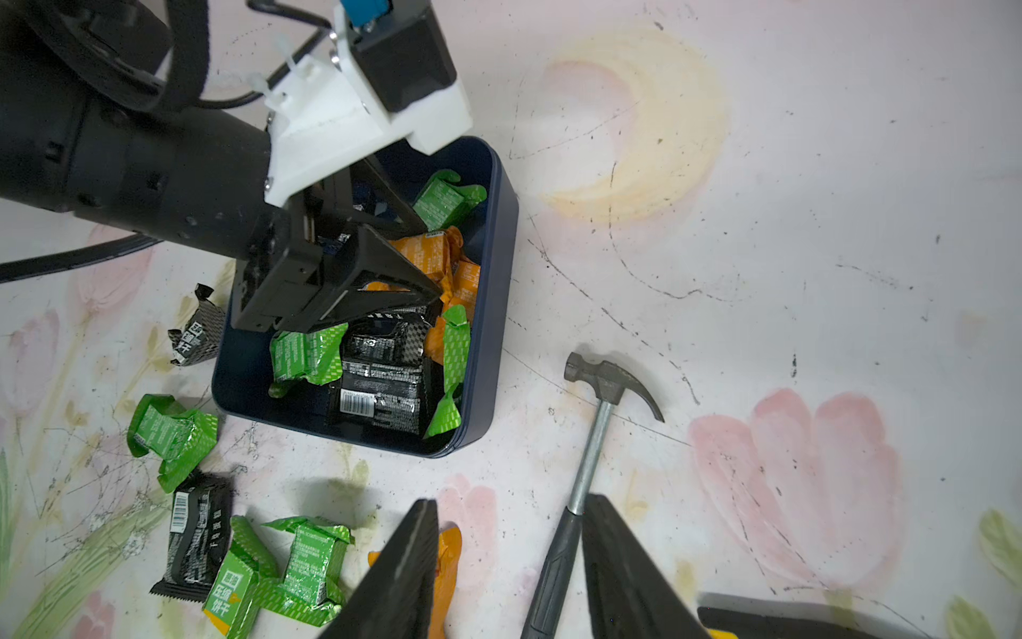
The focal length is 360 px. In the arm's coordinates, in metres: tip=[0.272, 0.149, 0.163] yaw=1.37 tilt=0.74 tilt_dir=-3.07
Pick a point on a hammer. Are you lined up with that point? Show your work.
Hammer: pixel (594, 437)
Where the gripper would land if lowered vertically: (561, 454)
Offset right in the picture ~ 0.022 m
Offset up in the picture ~ 0.012 m
Picture right, in the arm's axes = (cos(yaw), sin(yaw)) = (cos(1.37), sin(1.37)) = (0.199, 0.980)
Picture up, in the arm's axes = (-sin(yaw), cos(yaw)) = (-0.980, 0.199)
Move = offset right * picture right + offset up * picture up = 0.022 * (0.199, 0.980) + 0.012 * (-0.980, 0.199) = (-0.007, 0.024) m
Goal = tip + move = (0.272, 0.149) + (-0.007, 0.024) = (0.265, 0.173) m
Distance to move = sqrt((-0.007)**2 + 0.024**2) = 0.025 m
Lined up (within 0.02 m)? 0.025 >= 0.02, so no
